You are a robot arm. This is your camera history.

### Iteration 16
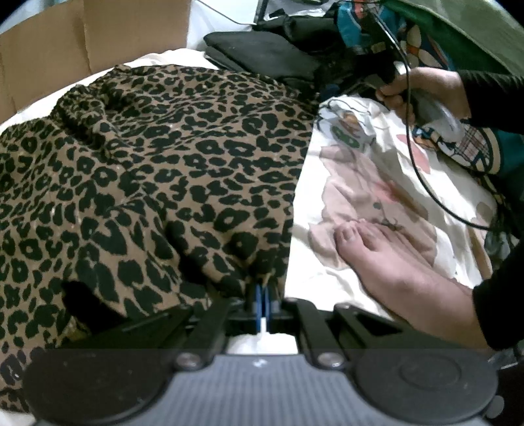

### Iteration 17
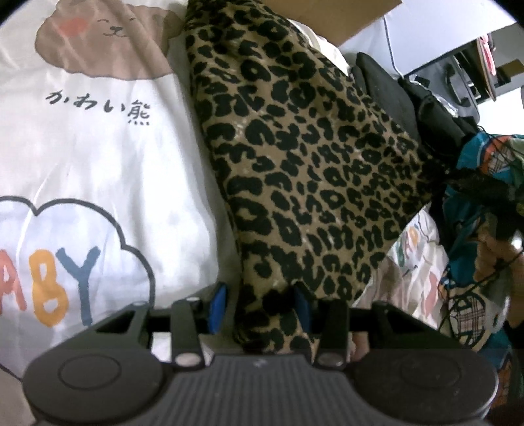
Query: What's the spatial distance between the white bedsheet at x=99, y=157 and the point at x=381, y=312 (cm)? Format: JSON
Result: {"estimate_cm": 16.2}
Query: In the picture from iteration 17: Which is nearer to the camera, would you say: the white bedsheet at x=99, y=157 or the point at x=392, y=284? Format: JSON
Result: {"estimate": "white bedsheet at x=99, y=157"}
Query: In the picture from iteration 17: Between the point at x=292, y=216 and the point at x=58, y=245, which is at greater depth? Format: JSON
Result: {"estimate": "point at x=292, y=216"}
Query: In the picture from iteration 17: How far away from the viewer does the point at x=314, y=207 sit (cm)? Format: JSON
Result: {"estimate_cm": 16.9}
